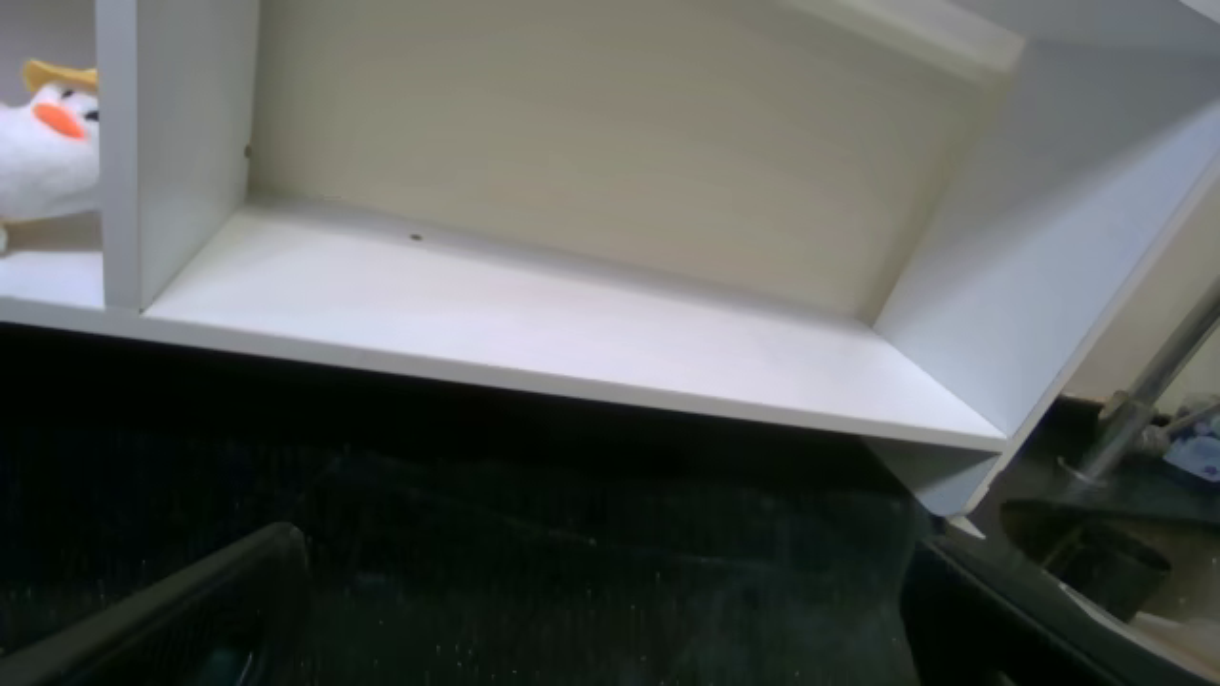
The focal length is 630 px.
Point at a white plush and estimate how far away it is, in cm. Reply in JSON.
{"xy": [48, 149], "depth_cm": 25.7}
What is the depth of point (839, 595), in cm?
37.7
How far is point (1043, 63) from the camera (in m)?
0.480
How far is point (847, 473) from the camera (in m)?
0.514
